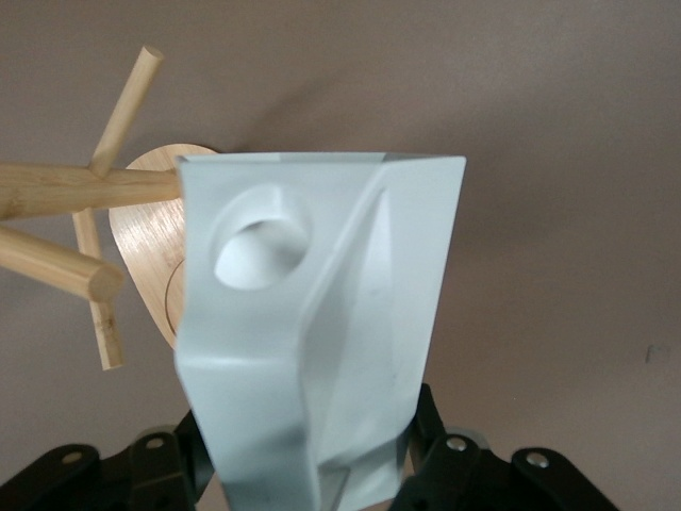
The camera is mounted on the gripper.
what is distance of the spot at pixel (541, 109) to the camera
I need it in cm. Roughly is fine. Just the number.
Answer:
37
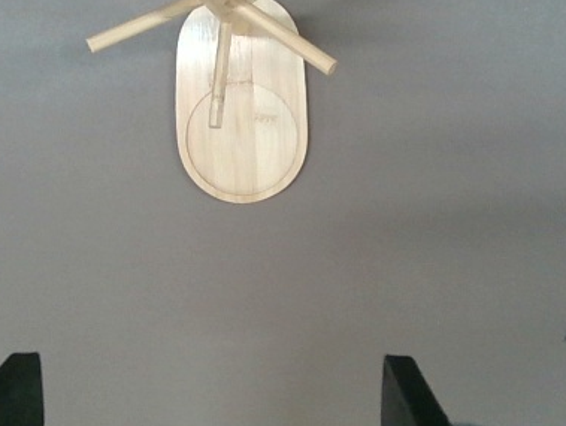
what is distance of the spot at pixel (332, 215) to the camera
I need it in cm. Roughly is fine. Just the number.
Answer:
64
